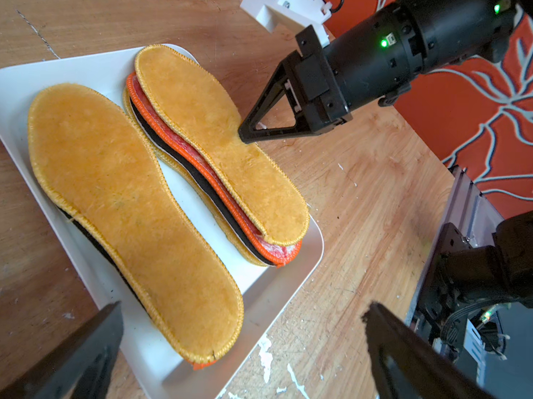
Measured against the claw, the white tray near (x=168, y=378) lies left.
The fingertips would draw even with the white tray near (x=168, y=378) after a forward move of 33 millimetres.
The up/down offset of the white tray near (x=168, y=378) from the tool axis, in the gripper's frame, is 115 millimetres down.
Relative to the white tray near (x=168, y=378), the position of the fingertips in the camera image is higher.
